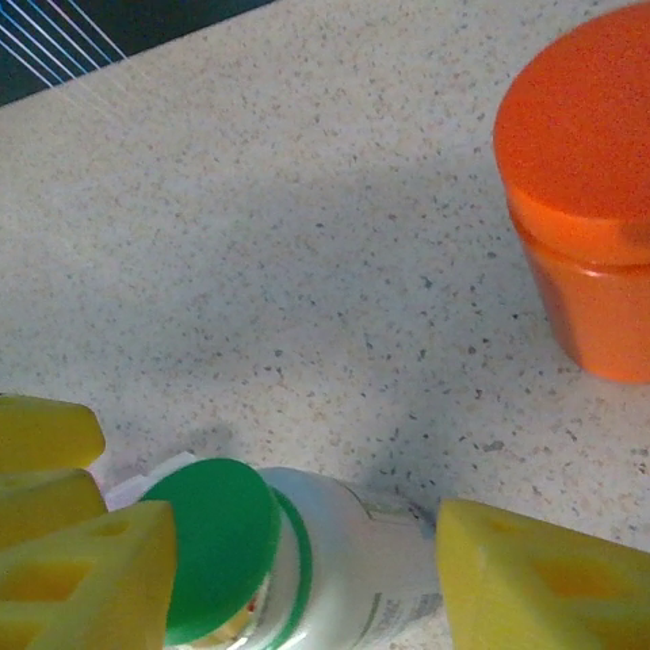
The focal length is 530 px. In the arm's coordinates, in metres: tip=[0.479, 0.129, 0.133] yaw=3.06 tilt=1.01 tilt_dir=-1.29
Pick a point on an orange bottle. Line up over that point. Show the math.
Orange bottle: at (620, 191)
Going straight down, the gripper lands at: (470, 557)
Error right in the picture: about 0.062 m
Error up in the picture: about 0.054 m
Picture right, in the arm's axes = (cos(yaw), sin(yaw)) = (cos(3.06), sin(3.06)) = (-0.997, 0.082)
Picture up, in the arm's axes = (-sin(yaw), cos(yaw)) = (-0.082, -0.997)
Move = error right * picture right + error up * picture up = 0.062 * (-0.997, 0.082) + 0.054 * (-0.082, -0.997) = (-0.066, -0.049) m
Goal = tip + move = (0.479, 0.129) + (-0.066, -0.049) = (0.413, 0.080) m
Distance to move = sqrt((-0.066)^2 + (-0.049)^2) = 0.082 m
Lined up before the move (within 0.02 m)? 0.082 >= 0.02, so no
